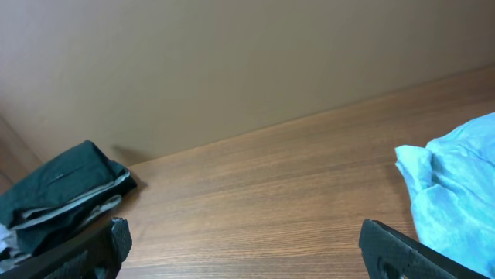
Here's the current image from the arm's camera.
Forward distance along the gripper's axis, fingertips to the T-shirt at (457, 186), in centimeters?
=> 15.2 centimeters
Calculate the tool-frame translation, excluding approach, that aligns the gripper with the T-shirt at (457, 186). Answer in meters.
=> right: 0.228 meters, then down: 0.087 meters
